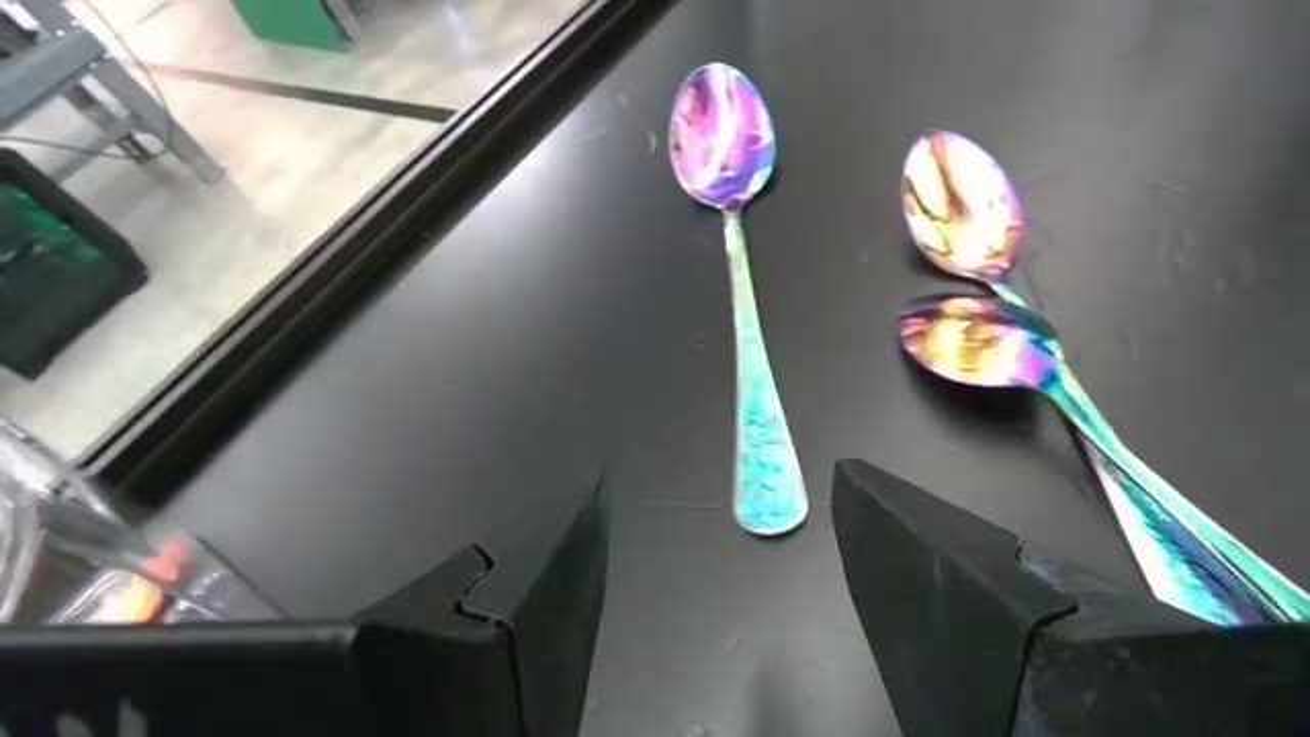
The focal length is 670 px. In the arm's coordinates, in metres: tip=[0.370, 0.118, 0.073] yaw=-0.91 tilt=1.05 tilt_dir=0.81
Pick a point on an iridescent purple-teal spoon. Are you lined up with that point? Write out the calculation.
Iridescent purple-teal spoon: at (739, 308)
Where the gripper would land if lowered straight down: (778, 634)
Gap right in the picture ≈ 0.000 m
Gap up in the picture ≈ 0.110 m
Picture right, in the arm's axes = (cos(yaw), sin(yaw)) = (cos(-0.91), sin(-0.91)) = (0.614, -0.790)
Picture up, in the arm's axes = (-sin(yaw), cos(yaw)) = (0.790, 0.614)
Move = gap right × picture right + gap up × picture up = 0.000 × (0.614, -0.790) + 0.110 × (0.790, 0.614) = (0.087, 0.068) m
New position = tip + move = (0.370, 0.118) + (0.087, 0.068) = (0.457, 0.186) m
Distance to move = √(0.087² + 0.068²) = 0.110 m
Lined up (within 0.02 m)? 0.110 ≥ 0.02, so no
